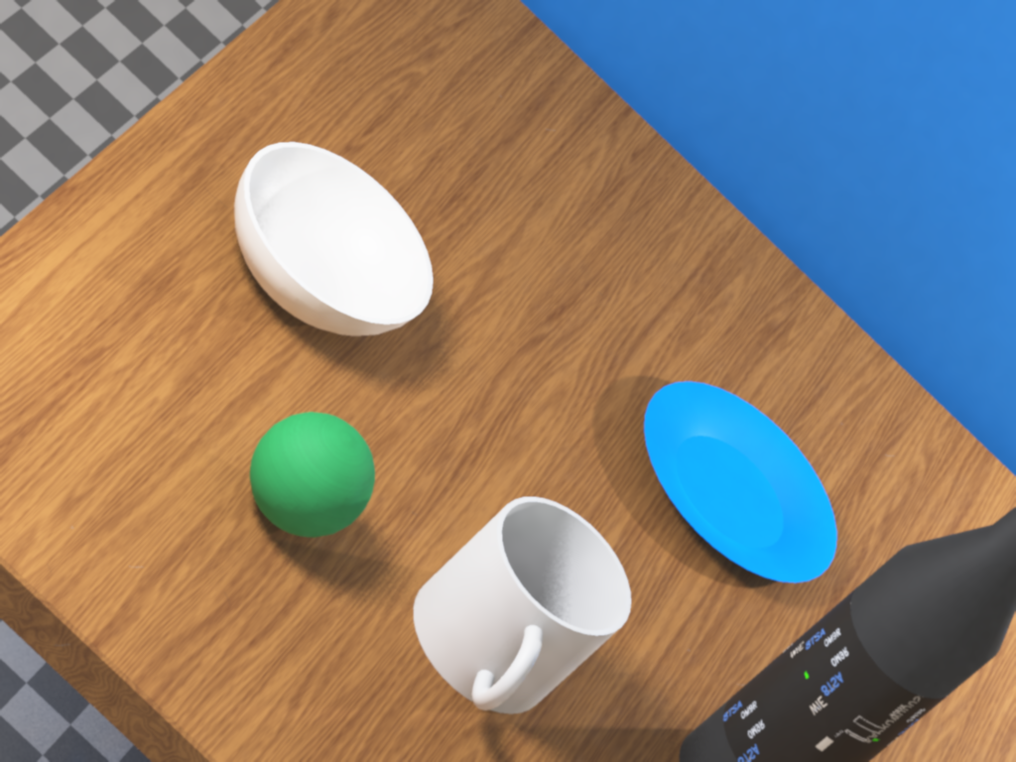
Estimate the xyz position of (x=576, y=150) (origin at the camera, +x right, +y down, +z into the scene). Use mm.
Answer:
(44, -147, 2568)

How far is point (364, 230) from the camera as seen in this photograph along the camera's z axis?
91.90 inches

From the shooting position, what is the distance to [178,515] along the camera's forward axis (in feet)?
6.921

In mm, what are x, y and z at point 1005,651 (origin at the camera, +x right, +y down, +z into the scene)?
(311, 169, 2518)

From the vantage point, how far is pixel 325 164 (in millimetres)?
2322

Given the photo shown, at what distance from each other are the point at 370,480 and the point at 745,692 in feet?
0.822

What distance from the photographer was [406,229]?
91.60 inches

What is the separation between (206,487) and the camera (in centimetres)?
213.8

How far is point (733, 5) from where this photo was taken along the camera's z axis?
2.613 m

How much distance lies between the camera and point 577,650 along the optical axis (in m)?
2.143

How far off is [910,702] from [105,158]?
54.1 centimetres

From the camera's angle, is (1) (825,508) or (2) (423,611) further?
(1) (825,508)

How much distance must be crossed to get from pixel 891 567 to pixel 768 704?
0.110 m

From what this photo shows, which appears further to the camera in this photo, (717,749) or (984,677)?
(984,677)

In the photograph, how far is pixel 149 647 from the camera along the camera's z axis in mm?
2033

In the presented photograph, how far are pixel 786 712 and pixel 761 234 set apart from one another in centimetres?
53.6

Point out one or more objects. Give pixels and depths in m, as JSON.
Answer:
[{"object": "ball", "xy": [312, 474], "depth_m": 2.111}, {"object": "mug", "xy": [522, 605], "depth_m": 2.123}]

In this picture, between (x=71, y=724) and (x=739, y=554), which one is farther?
(x=71, y=724)
